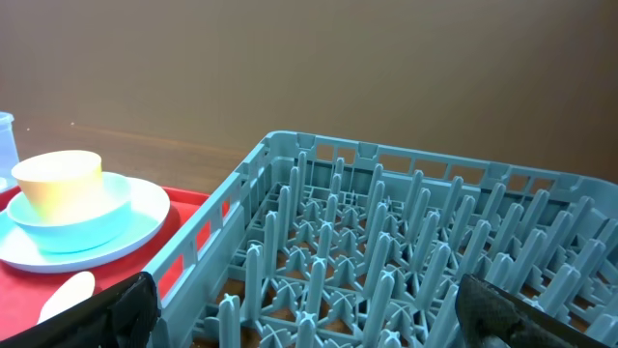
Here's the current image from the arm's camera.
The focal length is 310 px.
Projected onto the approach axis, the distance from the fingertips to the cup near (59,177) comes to 21.2 centimeters.
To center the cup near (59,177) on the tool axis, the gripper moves 25.3 centimeters to the left and 6.4 centimeters down.
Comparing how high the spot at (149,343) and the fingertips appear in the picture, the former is lower.
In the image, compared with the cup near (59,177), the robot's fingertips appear lower.
